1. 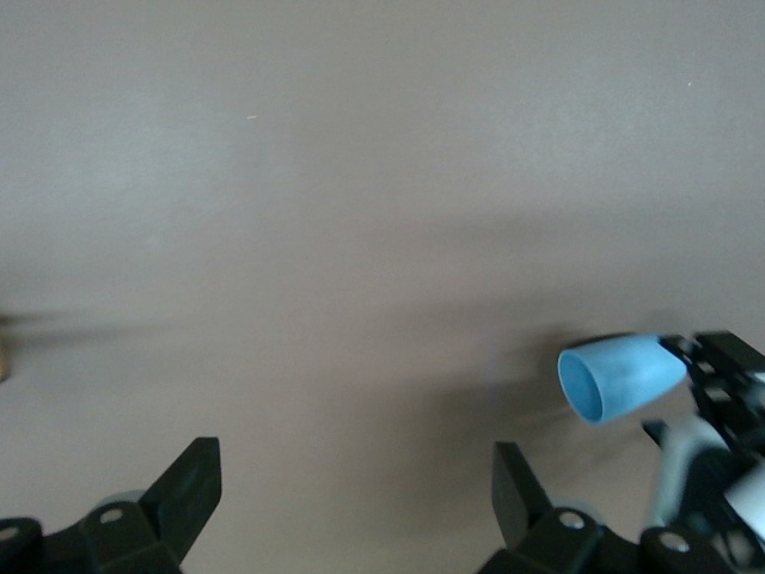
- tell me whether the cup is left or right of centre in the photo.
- Right
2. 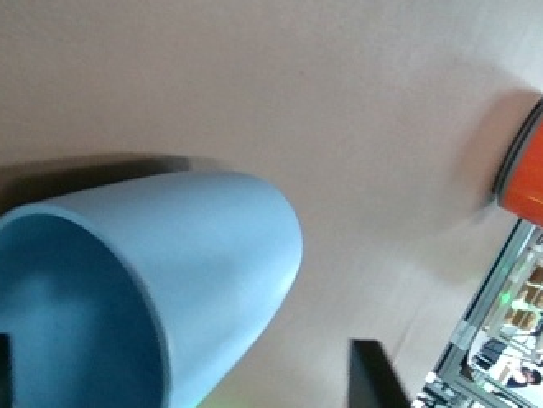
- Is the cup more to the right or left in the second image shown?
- Left
